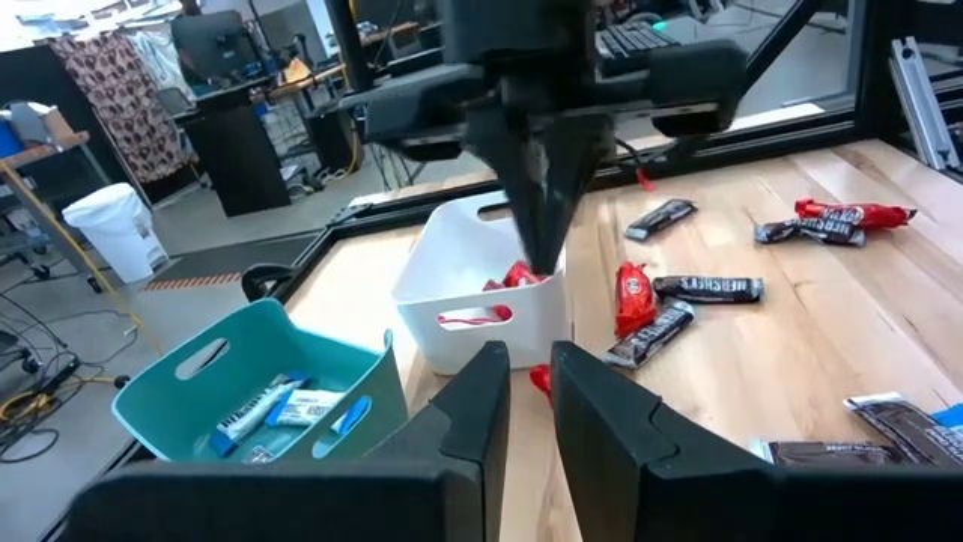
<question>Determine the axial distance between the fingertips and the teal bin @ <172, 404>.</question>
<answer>Roughly 23.6 centimetres</answer>
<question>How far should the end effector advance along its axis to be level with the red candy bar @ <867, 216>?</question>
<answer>Roughly 30.6 centimetres</answer>
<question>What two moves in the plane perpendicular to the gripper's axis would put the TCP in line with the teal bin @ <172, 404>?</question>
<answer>Left 26.6 centimetres; down 17.7 centimetres</answer>
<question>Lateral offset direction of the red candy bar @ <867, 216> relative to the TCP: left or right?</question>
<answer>Right</answer>
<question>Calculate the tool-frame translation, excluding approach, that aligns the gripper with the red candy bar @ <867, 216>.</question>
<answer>Right 31.2 centimetres; down 3.7 centimetres</answer>
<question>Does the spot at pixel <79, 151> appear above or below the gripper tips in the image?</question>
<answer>Above</answer>
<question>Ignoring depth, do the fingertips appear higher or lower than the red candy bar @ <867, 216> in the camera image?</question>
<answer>Lower</answer>
